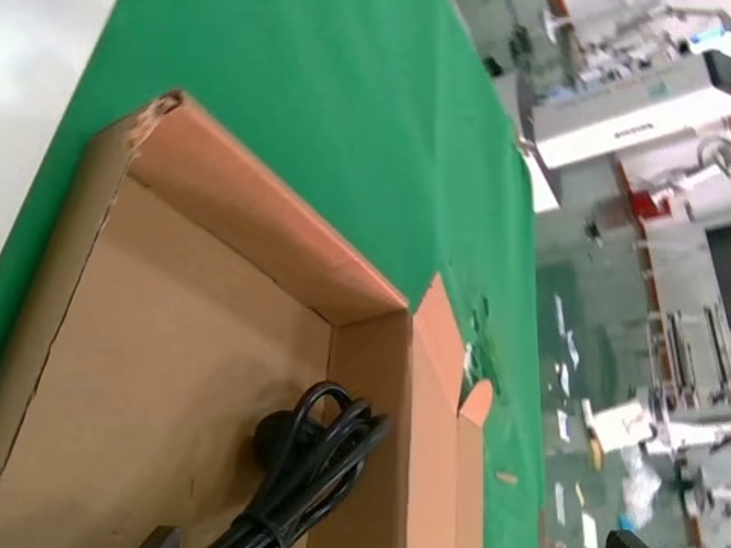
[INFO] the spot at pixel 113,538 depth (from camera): 207 mm
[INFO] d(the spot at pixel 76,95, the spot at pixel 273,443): 166 mm
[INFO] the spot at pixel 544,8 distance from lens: 5655 mm
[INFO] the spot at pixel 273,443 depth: 259 mm
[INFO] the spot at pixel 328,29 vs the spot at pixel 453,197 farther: the spot at pixel 453,197
